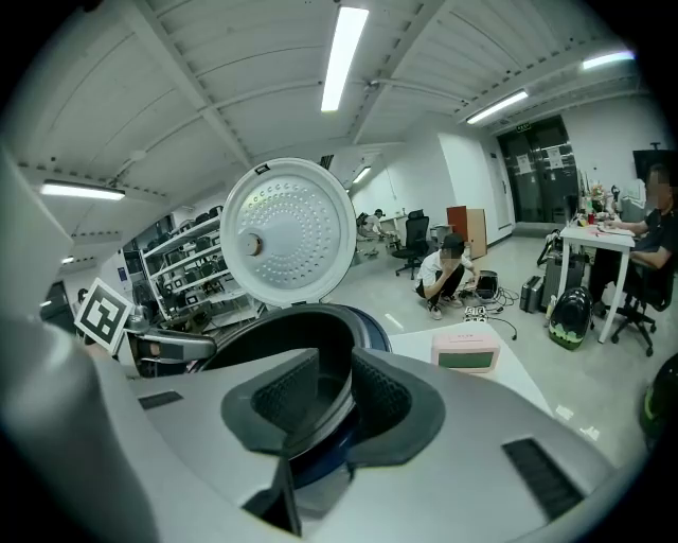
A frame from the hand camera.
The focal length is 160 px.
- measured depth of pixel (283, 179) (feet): 0.8
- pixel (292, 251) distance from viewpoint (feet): 0.9
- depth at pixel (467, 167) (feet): 7.2
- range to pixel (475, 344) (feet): 0.7
